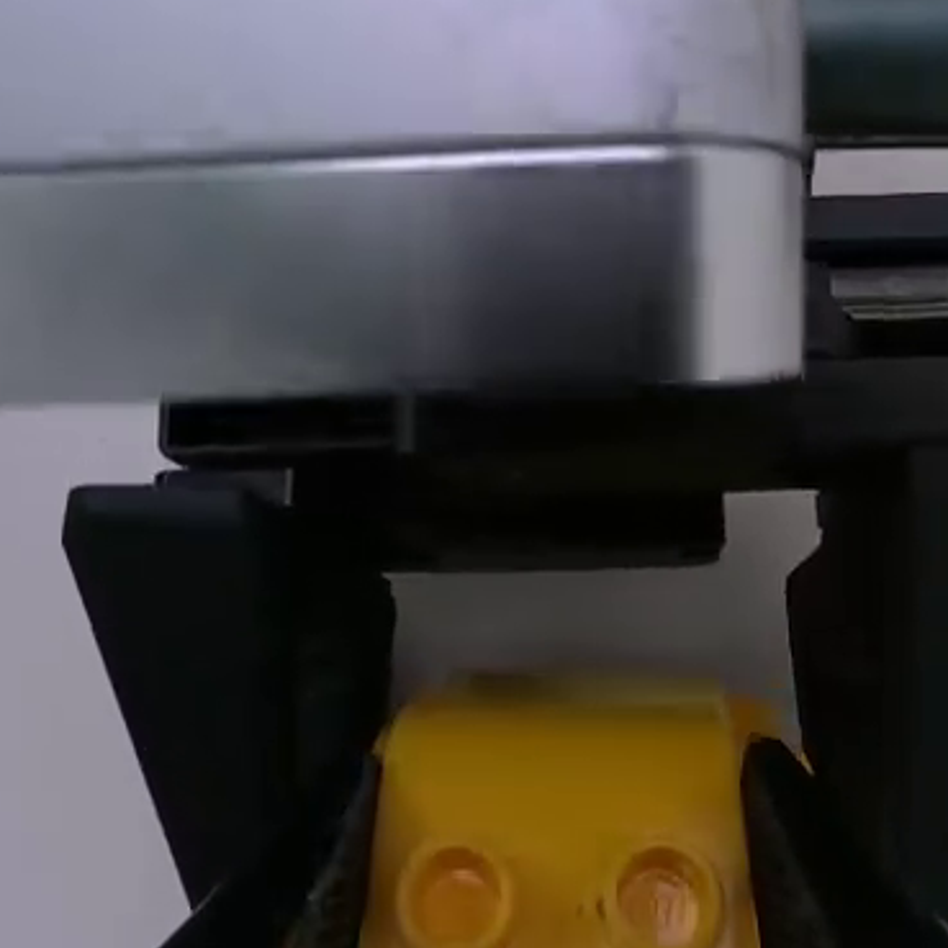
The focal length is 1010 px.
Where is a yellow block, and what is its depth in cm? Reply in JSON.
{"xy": [512, 813], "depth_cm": 7.7}
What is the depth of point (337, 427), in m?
0.11
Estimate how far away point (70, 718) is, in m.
0.16
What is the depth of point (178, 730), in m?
0.11
